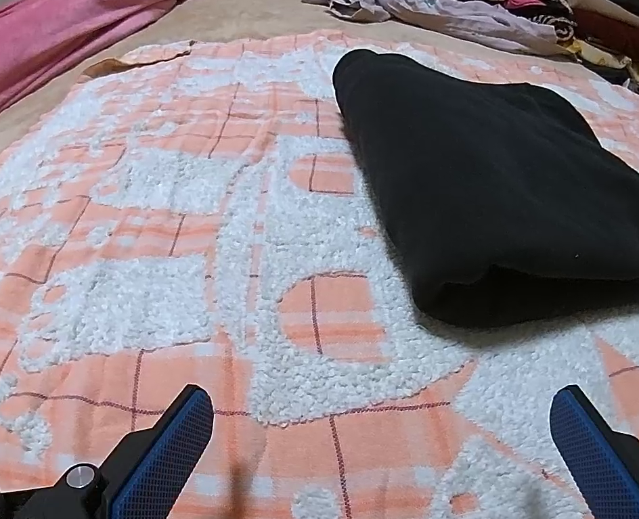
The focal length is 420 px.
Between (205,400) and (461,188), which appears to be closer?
(205,400)

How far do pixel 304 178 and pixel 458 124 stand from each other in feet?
0.342

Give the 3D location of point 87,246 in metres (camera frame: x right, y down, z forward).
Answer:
(-0.136, -0.009, 0.216)

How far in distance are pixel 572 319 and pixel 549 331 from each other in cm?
1.8

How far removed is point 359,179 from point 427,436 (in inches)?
7.00

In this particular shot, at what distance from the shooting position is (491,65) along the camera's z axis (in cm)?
58.9

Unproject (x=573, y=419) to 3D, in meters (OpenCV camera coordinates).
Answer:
(0.063, 0.041, 0.086)

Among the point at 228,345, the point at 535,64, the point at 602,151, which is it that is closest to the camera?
the point at 228,345

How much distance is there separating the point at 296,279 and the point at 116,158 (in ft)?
0.631

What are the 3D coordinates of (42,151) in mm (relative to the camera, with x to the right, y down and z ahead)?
(-250, -97, 303)

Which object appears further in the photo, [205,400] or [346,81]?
[346,81]

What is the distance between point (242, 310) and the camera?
0.186m

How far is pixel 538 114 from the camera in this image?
26.9cm

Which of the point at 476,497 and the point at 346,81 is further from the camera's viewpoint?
the point at 346,81

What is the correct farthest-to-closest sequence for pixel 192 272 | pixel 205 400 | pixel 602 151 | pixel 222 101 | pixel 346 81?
pixel 222 101
pixel 346 81
pixel 602 151
pixel 192 272
pixel 205 400

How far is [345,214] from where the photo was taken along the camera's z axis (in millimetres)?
243

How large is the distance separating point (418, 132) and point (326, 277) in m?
0.094

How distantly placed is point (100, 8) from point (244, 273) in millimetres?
762

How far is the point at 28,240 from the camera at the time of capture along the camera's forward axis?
0.718 ft

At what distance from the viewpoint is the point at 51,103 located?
0.420m

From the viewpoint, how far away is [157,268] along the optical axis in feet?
0.673

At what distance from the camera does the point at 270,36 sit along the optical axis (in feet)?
2.082

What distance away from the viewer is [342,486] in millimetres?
129
